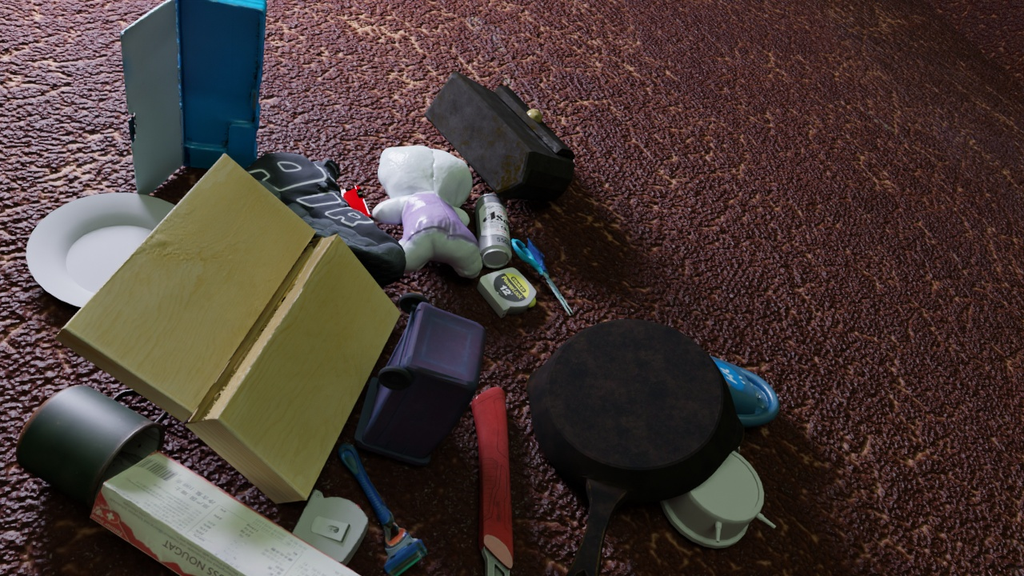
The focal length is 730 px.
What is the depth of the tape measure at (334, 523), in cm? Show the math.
Edge pixels: (303, 509), (362, 540)
Physical size across the view ≈ 6.1 cm
Apparent size = sqrt((362 - 303)^2 + (540 - 509)^2) = 67 px
Distance from the camera = focal length * physical size / apparent size = 730 * 6.1 / 67 = 66.5 cm
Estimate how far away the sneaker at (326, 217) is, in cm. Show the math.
Edge pixels: (265, 154), (400, 277)
Physical size across the view ≈ 21.9 cm
Apparent size = sqrt((400 - 265)^2 + (277 - 154)^2) = 183 px
Distance from the camera = focal length * physical size / apparent size = 730 * 21.9 / 183 = 87.4 cm
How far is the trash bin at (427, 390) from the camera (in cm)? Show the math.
Edge pixels: (450, 312), (394, 458)
Physical size across the view ≈ 15.3 cm
Apparent size = sqrt((450 - 394)^2 + (458 - 312)^2) = 156 px
Distance from the camera = focal length * physical size / apparent size = 730 * 15.3 / 156 = 71.6 cm
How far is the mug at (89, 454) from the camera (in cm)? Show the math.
Edge pixels: (39, 406), (136, 464)
Physical size across the view ≈ 9.8 cm
Apparent size = sqrt((136 - 39)^2 + (464 - 406)^2) = 113 px
Distance from the camera = focal length * physical size / apparent size = 730 * 9.8 / 113 = 63.3 cm
